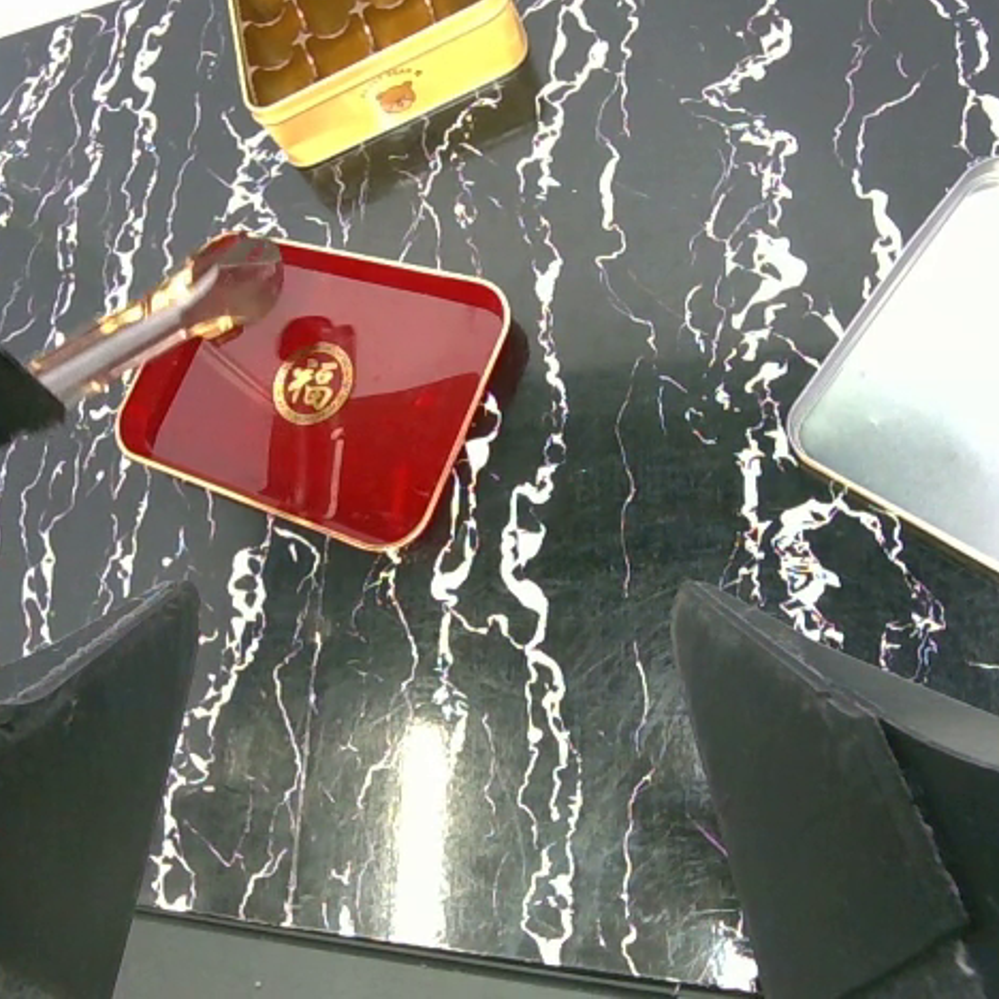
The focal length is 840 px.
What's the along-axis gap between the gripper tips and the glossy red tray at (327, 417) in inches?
11.2

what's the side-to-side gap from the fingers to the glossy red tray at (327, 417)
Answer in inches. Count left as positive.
2.6

